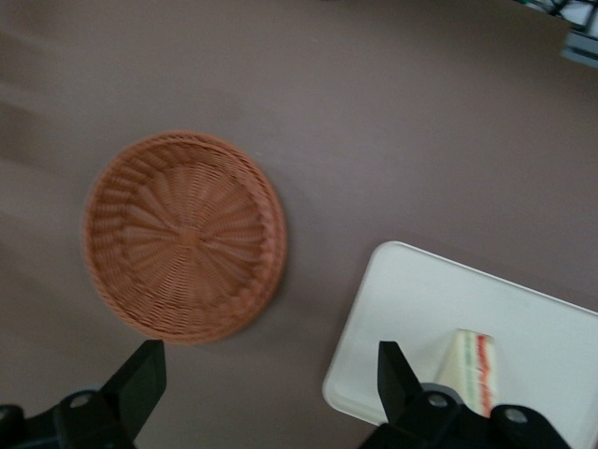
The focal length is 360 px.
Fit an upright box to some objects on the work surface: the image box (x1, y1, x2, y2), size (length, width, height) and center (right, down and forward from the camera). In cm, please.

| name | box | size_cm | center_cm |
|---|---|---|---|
| brown wicker basket | [84, 132, 287, 343] | [28.3, 28.0, 5.7] | [-15.8, 2.0, 52.3] |

